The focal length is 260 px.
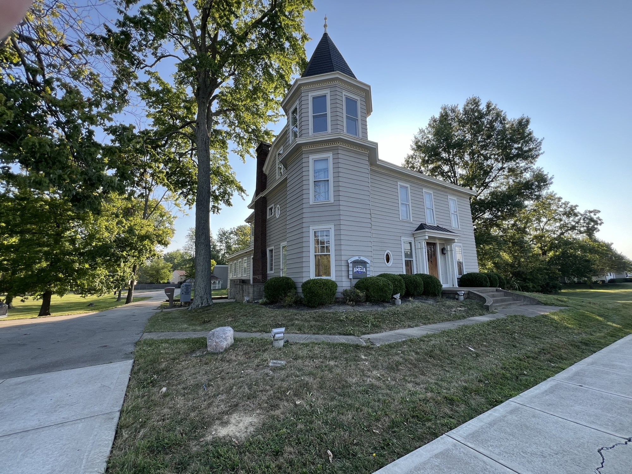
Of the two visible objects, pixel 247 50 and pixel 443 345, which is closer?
pixel 443 345

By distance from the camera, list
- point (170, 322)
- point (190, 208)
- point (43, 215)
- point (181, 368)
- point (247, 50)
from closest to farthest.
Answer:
point (181, 368) → point (170, 322) → point (43, 215) → point (247, 50) → point (190, 208)

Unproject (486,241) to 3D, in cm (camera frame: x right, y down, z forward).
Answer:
(1451, 42, 2253)

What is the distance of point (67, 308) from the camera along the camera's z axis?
18406mm

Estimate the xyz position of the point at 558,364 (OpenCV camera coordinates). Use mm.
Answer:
(4285, 2261, 4684)

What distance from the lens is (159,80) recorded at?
48.3 feet

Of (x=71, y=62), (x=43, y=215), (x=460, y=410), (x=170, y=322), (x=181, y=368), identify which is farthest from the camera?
(x=43, y=215)

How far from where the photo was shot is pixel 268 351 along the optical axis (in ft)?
15.7

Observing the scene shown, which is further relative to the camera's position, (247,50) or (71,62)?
(247,50)

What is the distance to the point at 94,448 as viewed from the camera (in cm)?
235

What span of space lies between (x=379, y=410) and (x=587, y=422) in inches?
83.6

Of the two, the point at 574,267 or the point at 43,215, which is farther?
the point at 574,267

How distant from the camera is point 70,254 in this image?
40.3 ft

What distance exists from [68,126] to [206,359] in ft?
18.2

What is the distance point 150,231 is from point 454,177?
27094mm

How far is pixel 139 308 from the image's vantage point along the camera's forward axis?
15102 mm

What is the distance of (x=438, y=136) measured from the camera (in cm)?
2545

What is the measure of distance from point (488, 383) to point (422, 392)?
3.70ft

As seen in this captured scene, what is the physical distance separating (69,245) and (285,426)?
582 inches

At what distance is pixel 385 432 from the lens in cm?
263

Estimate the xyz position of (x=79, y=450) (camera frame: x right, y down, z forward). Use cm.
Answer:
(-207, 187, 232)

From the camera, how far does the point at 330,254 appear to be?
10.0 metres

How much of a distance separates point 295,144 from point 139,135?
17.6 feet
